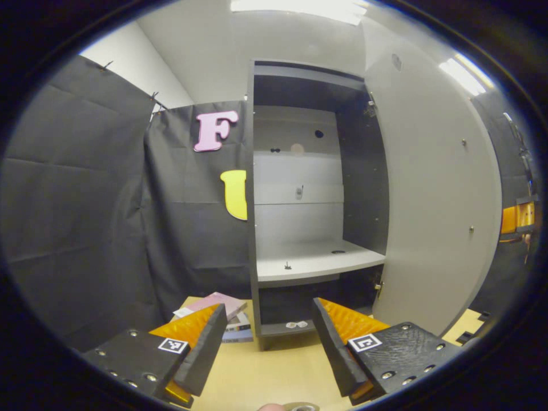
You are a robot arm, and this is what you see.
Q: Distance from camera to point column 264, row 164: does it exceed 1000 mm? Return a boolean.
A: False
Q: How far does the camera sit from point column 263, row 331? Tell me briefly.
A: About 404 mm from the camera.
Q: Tell me how far into the scene point column 342, row 117 sits, measured from the camera. Tell me briefly.
A: Close to 679 mm.
Q: I'm trying to figure out how much farther back point column 228, row 79 is than point column 241, row 254. Any idea? Tell me briefly.
A: Point column 228, row 79 is farther by 1149 mm.
Q: Of the two, point column 325, row 131 and point column 389, row 104, which is closest to the camera? Tell me briefly.
A: Point column 389, row 104, by the look of it.
Q: Please compute the straight-line distance between point column 228, row 79 and point column 241, row 254. Tell me briefly.
A: Estimated: 2831 mm.
